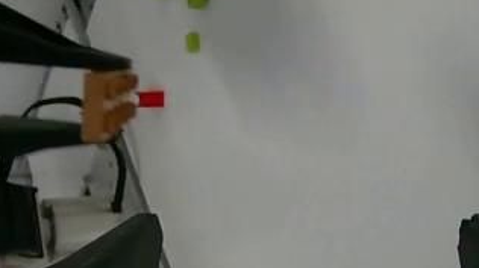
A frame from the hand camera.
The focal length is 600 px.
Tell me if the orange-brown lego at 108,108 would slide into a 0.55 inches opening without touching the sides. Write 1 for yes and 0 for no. 0
